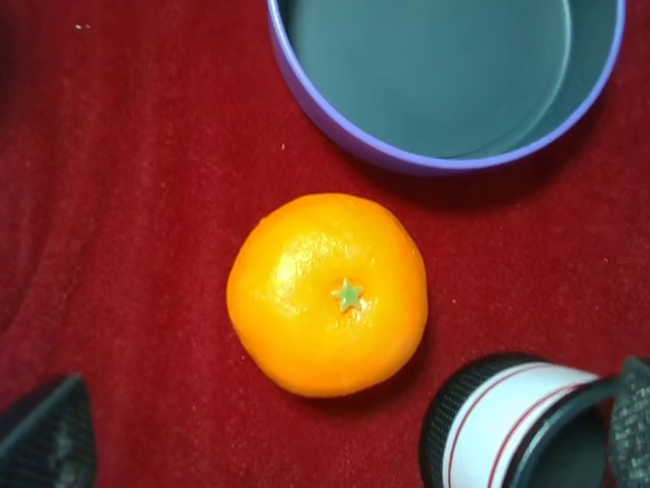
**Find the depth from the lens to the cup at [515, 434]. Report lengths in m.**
It's about 0.218 m away.

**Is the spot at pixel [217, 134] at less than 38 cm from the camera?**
Yes.

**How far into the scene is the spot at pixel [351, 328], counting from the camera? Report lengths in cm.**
Maybe 23.0 cm.

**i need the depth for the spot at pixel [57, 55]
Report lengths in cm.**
27.4 cm.

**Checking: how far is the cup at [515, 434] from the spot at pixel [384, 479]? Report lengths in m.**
~0.084 m

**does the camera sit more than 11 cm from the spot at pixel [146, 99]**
Yes.

